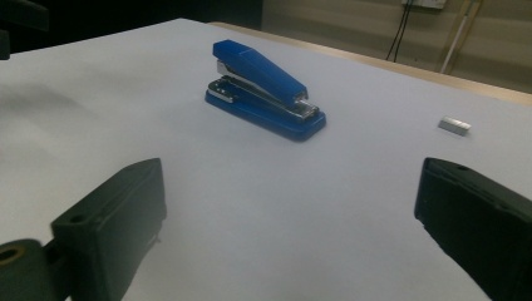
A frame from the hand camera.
<question>gripper aperture needed for the stapler located at [255, 92]?
(A) 24 mm
(B) 58 mm
(C) 91 mm
(D) 38 mm</question>
<answer>B</answer>
<question>Looking at this photo, what's the depth of the stapler located at [255, 92]?
(A) 272 mm
(B) 163 mm</question>
<answer>A</answer>
